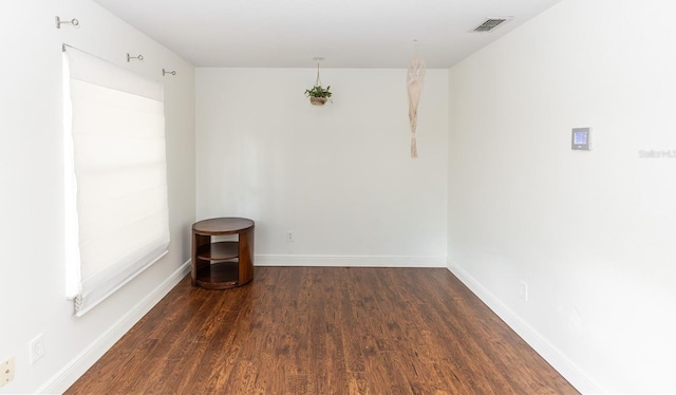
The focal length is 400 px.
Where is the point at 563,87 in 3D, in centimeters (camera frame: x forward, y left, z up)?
(244, -137, 67)

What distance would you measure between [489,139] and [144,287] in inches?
125

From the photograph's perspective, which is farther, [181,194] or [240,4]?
[181,194]

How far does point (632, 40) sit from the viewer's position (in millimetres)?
1911

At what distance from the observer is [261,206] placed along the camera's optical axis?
185 inches

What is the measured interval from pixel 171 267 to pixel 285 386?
6.97ft

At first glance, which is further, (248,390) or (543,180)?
(543,180)

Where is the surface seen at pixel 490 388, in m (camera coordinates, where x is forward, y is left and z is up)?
(2.28, -0.87, -1.08)

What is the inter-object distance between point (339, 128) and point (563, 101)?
2594mm

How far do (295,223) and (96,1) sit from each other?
2.88m

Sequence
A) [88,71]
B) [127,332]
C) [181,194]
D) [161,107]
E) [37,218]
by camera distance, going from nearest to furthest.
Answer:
[37,218], [88,71], [127,332], [161,107], [181,194]

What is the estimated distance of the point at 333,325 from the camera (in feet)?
10.2

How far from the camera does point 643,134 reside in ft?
6.09

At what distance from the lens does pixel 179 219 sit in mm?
4121

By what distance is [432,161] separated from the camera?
4.69 metres

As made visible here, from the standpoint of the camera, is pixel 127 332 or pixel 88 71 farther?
pixel 127 332

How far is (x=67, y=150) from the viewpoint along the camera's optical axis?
7.33 feet

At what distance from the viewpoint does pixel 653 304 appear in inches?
71.2

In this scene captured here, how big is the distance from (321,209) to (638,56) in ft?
11.0

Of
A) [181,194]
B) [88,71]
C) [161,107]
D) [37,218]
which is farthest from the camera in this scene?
[181,194]

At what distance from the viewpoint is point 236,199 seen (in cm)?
469

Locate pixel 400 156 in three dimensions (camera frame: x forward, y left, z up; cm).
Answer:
(468, -73, 47)

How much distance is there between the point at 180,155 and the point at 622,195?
3734 millimetres
